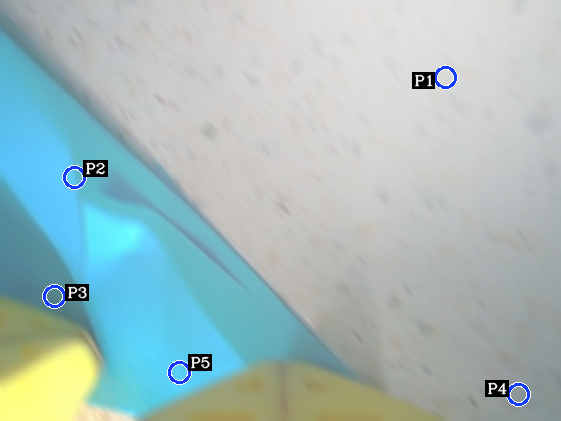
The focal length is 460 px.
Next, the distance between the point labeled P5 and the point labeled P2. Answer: It comes to 5.7 cm.
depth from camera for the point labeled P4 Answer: That's 6.9 cm.
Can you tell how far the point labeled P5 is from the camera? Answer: Approximately 11.0 cm.
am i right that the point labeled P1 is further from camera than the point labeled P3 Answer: Nope
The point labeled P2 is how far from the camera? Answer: Close to 12.1 cm.
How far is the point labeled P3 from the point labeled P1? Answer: Looks like 12.1 cm.
